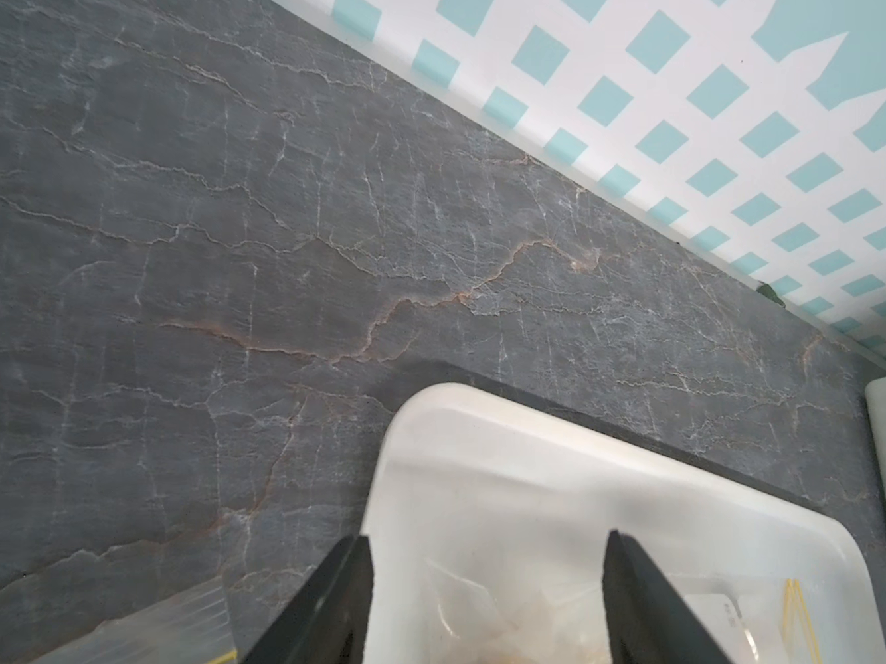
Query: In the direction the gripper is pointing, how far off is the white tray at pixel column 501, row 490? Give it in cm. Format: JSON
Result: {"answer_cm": 9.6}
